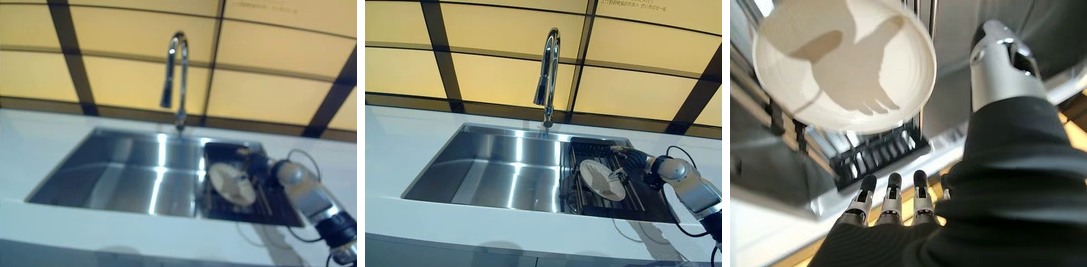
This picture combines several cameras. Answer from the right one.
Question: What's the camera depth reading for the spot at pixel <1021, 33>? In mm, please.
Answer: 533 mm

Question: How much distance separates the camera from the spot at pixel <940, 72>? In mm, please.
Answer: 496 mm

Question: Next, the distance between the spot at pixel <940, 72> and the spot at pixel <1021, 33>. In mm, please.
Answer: 297 mm

